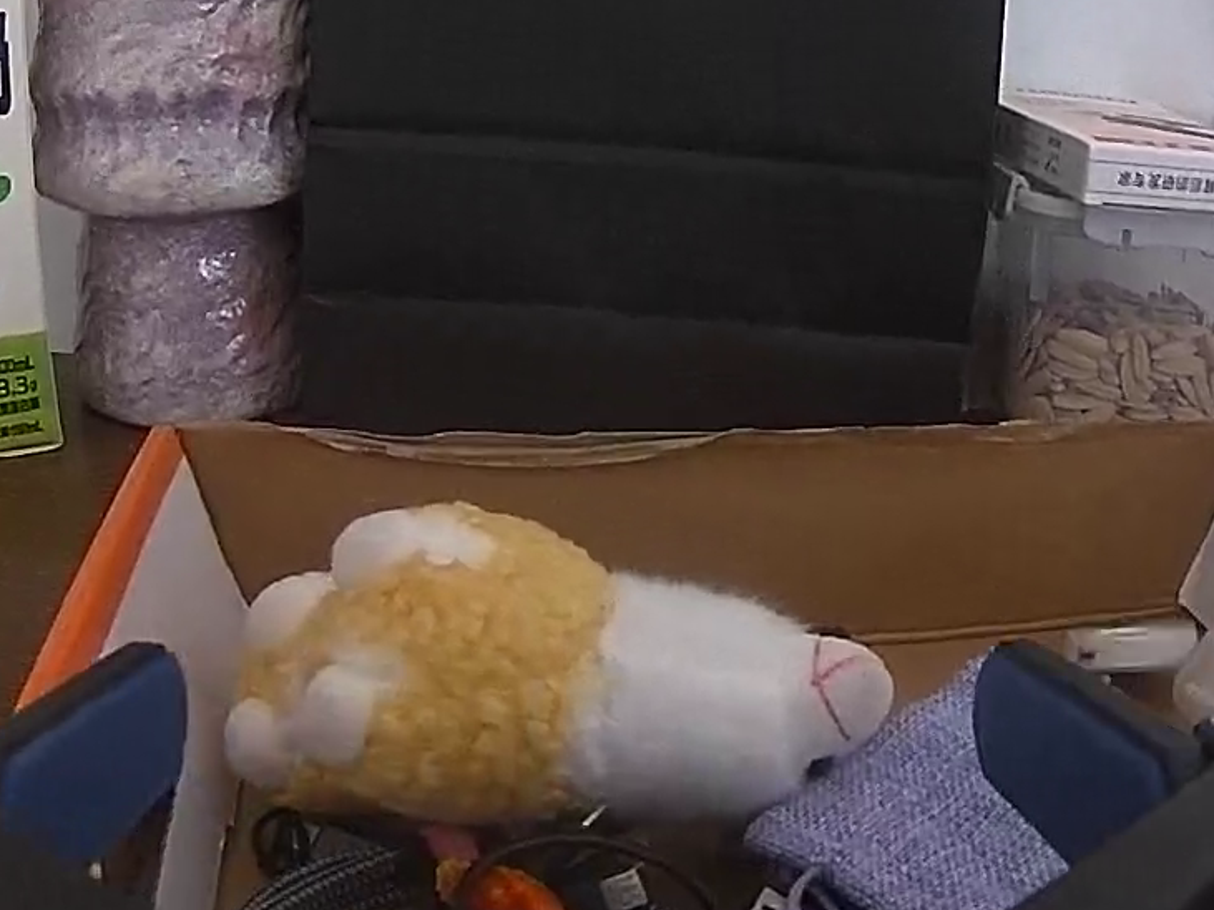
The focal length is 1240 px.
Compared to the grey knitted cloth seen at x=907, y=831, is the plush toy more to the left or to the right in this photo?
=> left
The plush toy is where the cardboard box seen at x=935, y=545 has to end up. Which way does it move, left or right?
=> left
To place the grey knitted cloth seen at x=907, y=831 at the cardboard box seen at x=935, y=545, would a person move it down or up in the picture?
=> up
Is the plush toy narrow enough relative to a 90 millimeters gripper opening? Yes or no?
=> Yes
